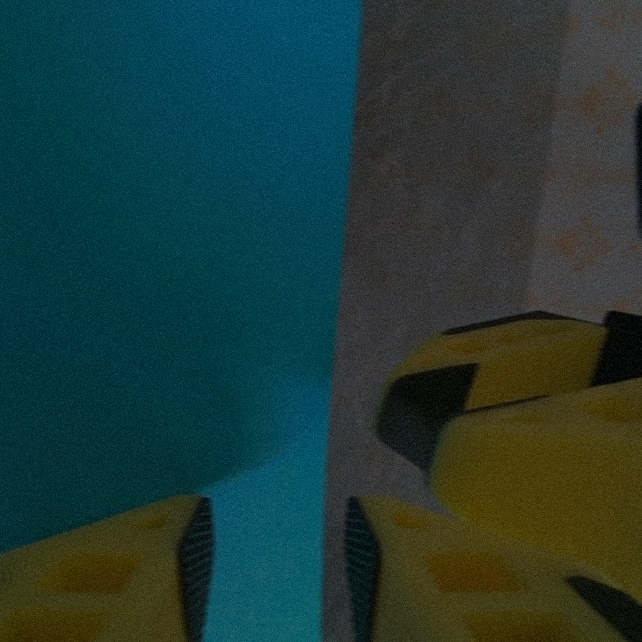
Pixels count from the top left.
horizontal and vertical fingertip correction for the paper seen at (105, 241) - Left by 2.5 cm, up by 5.0 cm
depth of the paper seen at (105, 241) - 7.5 cm
